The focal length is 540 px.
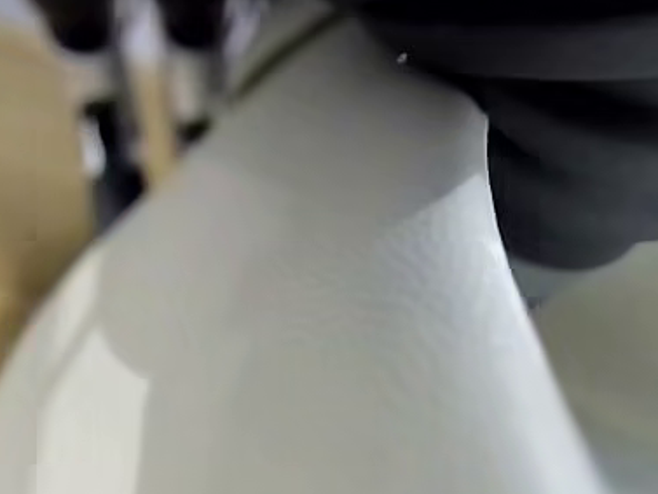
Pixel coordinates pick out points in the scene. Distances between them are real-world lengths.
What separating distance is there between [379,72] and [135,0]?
5.0 cm

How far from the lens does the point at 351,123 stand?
0.08 meters

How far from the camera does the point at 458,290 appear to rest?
0.207 feet

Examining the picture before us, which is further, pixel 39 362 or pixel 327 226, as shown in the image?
pixel 39 362

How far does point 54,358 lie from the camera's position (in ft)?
0.30

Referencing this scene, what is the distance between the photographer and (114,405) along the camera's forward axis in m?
0.08

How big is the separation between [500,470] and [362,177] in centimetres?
3.7

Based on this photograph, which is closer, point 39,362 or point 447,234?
point 447,234

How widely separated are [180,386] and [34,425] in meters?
0.03

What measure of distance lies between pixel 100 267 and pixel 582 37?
0.07m

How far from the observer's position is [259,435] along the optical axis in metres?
0.06

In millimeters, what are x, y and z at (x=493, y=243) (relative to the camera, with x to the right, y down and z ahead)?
(20, 0, 71)

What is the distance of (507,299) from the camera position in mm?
67

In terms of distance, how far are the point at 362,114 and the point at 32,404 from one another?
0.07 meters

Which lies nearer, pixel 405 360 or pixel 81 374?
pixel 405 360

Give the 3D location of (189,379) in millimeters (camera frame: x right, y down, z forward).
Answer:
(-21, 19, 78)

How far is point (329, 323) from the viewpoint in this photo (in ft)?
0.21

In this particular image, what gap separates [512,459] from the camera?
0.180ft

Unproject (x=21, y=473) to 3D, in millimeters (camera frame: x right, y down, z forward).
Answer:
(-52, 38, 88)

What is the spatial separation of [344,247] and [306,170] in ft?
0.04

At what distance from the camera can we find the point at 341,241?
67 millimetres
